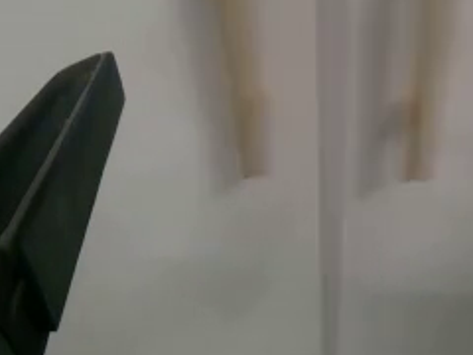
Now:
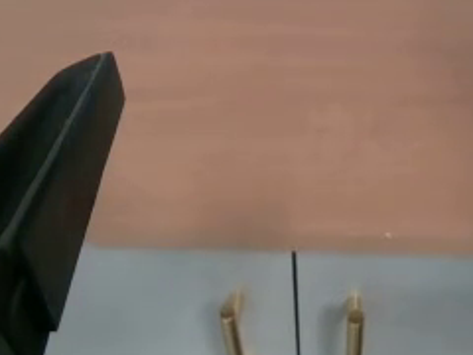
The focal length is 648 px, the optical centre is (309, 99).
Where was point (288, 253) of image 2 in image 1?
out of view
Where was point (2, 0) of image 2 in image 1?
out of view
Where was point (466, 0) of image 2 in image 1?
out of view
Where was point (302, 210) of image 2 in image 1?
out of view
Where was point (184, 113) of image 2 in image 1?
out of view
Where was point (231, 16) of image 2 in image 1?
out of view
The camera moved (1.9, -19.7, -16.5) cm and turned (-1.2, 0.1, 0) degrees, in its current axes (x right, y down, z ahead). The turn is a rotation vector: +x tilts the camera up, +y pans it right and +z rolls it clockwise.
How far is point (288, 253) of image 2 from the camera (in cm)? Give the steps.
Same point in image 1: out of view, so can't triangulate
Depth ≈ 31.9 cm
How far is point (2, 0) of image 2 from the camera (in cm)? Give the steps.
Same point in image 1: out of view, so can't triangulate
Depth ≈ 48.4 cm
